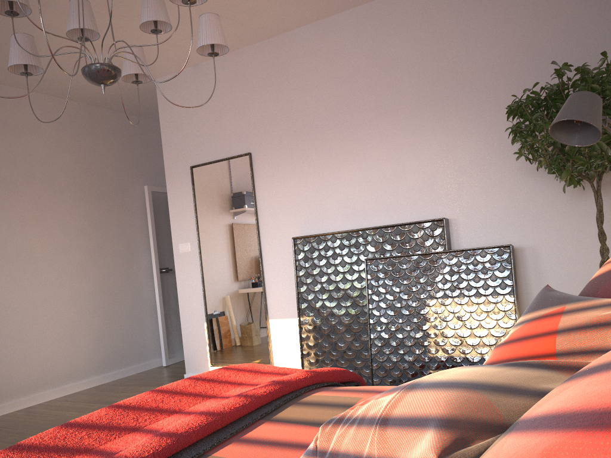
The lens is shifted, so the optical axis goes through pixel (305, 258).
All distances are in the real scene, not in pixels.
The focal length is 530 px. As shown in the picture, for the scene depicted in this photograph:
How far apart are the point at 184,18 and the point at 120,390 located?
131 inches

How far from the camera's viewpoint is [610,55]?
3.19m

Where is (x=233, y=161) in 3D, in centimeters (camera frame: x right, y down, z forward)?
(-64, -84, 463)

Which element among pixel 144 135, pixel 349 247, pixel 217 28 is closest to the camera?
pixel 217 28

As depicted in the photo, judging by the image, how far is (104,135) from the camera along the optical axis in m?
5.72

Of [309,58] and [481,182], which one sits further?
[309,58]

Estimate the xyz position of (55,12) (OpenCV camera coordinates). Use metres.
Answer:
(-1.71, -1.68, 3.62)

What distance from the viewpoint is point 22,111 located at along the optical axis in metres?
4.93

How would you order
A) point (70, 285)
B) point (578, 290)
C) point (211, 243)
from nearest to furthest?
point (578, 290) → point (211, 243) → point (70, 285)

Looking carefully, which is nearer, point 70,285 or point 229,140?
point 229,140

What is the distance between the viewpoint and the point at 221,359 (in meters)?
4.81

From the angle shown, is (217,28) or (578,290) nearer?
(217,28)

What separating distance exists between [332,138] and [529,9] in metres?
1.59

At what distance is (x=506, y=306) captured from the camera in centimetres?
336

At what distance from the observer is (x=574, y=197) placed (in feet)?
10.9

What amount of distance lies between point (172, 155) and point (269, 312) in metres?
1.78

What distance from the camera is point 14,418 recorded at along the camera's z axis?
4.33 m

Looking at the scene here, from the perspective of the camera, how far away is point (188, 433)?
1.47 metres

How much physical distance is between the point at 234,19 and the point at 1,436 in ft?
11.6

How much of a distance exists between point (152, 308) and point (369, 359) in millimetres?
3103

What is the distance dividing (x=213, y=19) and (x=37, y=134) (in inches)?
127

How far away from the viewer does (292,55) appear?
169 inches

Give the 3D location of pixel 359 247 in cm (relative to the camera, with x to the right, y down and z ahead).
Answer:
(41, -8, 399)
